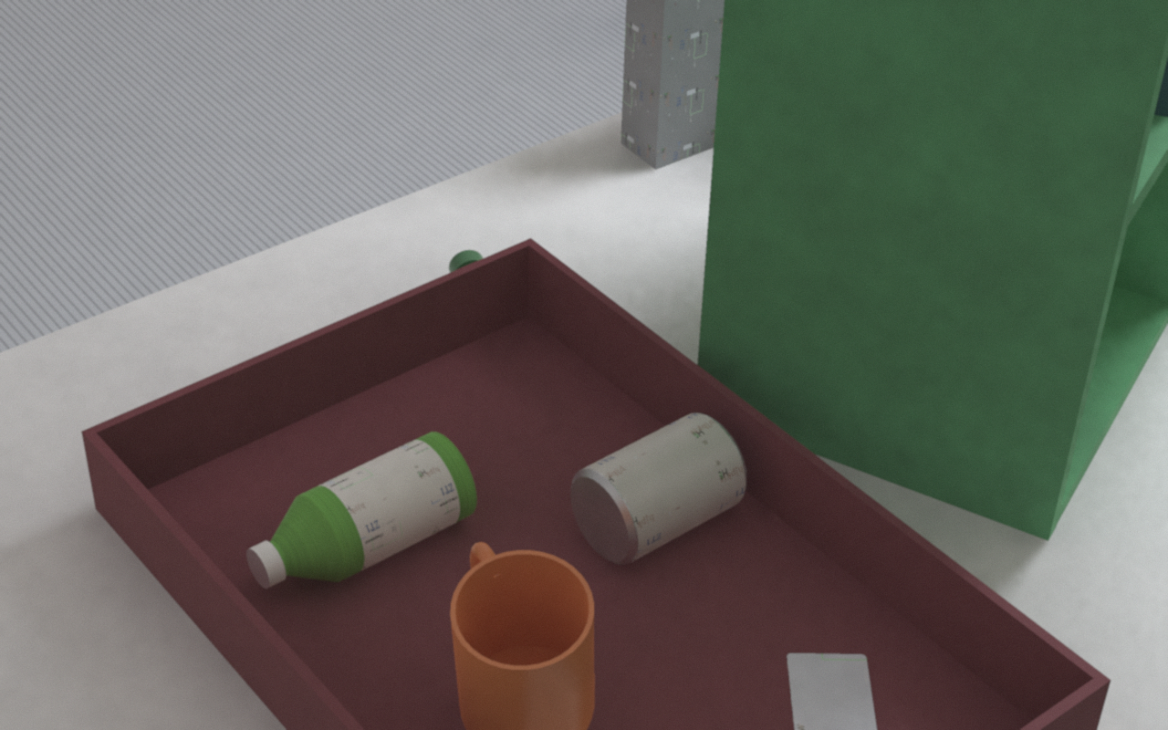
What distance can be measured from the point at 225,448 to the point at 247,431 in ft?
0.069

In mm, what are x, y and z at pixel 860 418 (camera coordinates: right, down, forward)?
(205, 40, 1456)

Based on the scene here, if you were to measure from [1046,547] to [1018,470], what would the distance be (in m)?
0.064

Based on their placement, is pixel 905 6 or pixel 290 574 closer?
pixel 905 6

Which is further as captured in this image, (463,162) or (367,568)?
(463,162)

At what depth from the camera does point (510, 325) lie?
5.290 ft

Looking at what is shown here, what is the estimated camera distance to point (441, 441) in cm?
139.5

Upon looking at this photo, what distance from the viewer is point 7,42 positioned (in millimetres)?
3658

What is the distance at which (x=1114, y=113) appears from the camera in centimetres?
121.5

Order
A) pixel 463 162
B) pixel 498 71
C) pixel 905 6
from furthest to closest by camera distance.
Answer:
1. pixel 498 71
2. pixel 463 162
3. pixel 905 6

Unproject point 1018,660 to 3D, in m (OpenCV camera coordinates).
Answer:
(0.284, 0.193, 1.278)

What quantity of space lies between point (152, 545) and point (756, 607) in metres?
0.421

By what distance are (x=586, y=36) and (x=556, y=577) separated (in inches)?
103.19

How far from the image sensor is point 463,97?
353.9 centimetres

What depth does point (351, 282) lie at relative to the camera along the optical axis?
5.443ft

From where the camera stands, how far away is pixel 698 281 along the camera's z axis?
167.1cm

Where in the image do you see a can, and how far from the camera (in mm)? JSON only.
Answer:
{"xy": [658, 488], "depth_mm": 1363}

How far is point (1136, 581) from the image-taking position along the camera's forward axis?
1399mm
